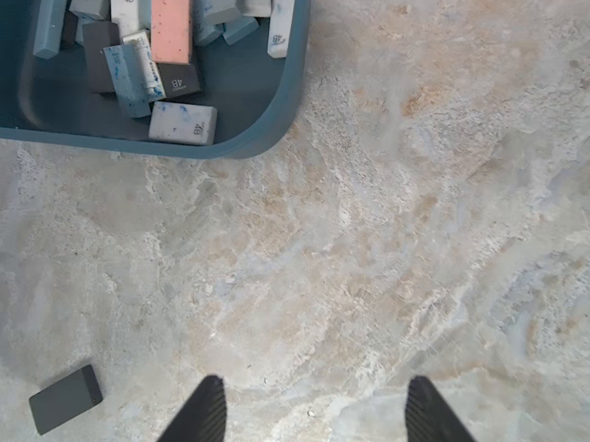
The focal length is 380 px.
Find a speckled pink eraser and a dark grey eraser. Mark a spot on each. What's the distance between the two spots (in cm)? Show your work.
Speckled pink eraser: pixel (171, 0), depth ≈ 24.4 cm
Dark grey eraser: pixel (72, 394), depth ≈ 25.3 cm
Difference in the image plane ≈ 24.9 cm
Depth difference = 25.3 − 24.4 = 0.9 cm
Total distance = √(difference in the image plane² + depth difference²) = √(24.9² + 0.9²) = 24.9 cm
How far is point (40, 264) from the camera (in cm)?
27.9
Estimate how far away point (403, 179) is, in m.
0.243
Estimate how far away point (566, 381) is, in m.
0.215
